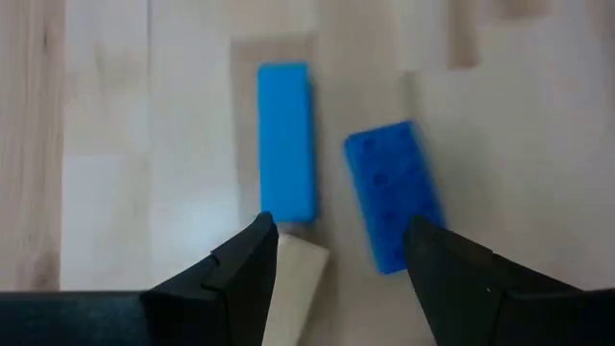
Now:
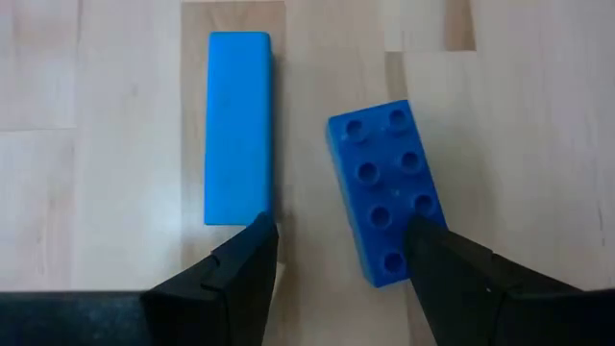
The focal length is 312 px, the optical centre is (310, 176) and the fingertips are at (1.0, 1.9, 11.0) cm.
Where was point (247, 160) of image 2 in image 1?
[294, 169]
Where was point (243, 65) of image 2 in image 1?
[288, 92]
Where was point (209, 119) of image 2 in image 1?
[262, 137]
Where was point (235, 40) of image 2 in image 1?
[281, 72]
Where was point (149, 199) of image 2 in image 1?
[211, 202]
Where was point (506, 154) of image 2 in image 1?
[507, 156]
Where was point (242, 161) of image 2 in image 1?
[290, 171]
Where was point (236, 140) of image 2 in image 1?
[285, 154]
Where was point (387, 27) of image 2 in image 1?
[402, 51]
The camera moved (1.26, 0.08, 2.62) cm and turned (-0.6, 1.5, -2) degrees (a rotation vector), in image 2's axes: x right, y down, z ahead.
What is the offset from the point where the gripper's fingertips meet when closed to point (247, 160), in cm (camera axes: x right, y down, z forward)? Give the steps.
Same point in image 1: (294, 169)
Lens distortion: small
With the camera's turn undone = (294, 169) rotated by (0.6, -1.5, 2) degrees = (286, 165)
Parallax in x = 286 - 247 = 39 px
Pixels from centre = 286 - 310 = -24 px
Depth = (focal length * move right - pixels from centre * move ahead) / parallax = (312 * 1.26 - (-24) * 2.62) / 39 = (393.12 - (-62.88)) / 39 = 456 / 39 = 11.7 cm
Right of the camera = (x - centre x) * depth / focal length = (247 - 310) * 11.7 / 312 = -2.4 cm
Down from the camera = (y - centre y) * depth / focal length = (160 - 176) * 11.7 / 312 = -0.6 cm
From the fingertips = (right, down, depth) - fingertips = (-2.4, -0.6, 11.7) - (1.0, 1.9, 11.0) = (-3.4, -2.5, 0.7) cm
Would closing now pinch that exact spot? no
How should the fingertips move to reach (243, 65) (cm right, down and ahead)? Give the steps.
Same point in image 1: (288, 92)
Lens distortion: small
With the camera's turn undone = (288, 92) rotated by (0.6, -1.5, 2) degrees = (283, 87)
Parallax in x = 283 - 243 = 40 px
Pixels from centre = 283 - 310 = -27 px
Depth = (focal length * move right - pixels from centre * move ahead) / parallax = (312 * 1.26 - (-27) * 2.62) / 40 = (393.12 - (-70.74)) / 40 = 463.86 / 40 = 11.6 cm
Right of the camera = (x - centre x) * depth / focal length = (243 - 310) * 11.6 / 312 = -2.5 cm
Down from the camera = (y - centre y) * depth / focal length = (65 - 176) * 11.6 / 312 = -4.1 cm
From the fingertips = (right, down, depth) - fingertips = (-2.5, -4.1, 11.6) - (1.0, 1.9, 11.0) = (-3.5, -6.0, 0.6) cm
Would closing now pinch that exact spot? no
